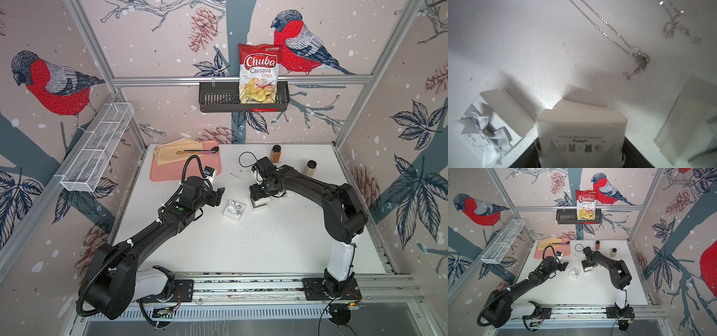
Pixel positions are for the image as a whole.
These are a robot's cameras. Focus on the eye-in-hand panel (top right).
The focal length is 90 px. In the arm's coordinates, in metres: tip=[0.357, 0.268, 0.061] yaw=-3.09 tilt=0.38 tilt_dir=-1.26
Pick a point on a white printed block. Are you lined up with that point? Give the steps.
White printed block: at (581, 130)
Spot straight below the gripper: (582, 136)
Offset right in the picture ≈ 0.002 m
Offset up in the picture ≈ 0.019 m
Picture right, in the arm's axes = (cos(yaw), sin(yaw)) = (cos(-3.09), sin(-3.09)) = (-0.999, -0.052)
Picture up, in the arm's axes = (-sin(yaw), cos(yaw)) = (0.052, -0.999)
Move = offset right × picture right + offset up × picture up = 0.002 × (-0.999, -0.052) + 0.019 × (0.052, -0.999) = (-0.001, -0.019) m
New position = tip + move = (0.357, 0.268) + (-0.001, -0.019) = (0.356, 0.249) m
Length of the move = √((-0.001)² + (-0.019)²) = 0.019 m
Lined up (within 0.02 m)? 0.019 < 0.02, so yes
